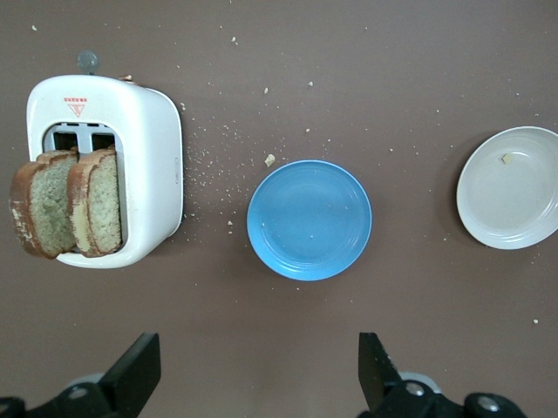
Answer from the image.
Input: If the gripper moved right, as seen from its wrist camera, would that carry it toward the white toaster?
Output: No
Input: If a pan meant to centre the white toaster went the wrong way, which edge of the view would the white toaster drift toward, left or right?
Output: Left
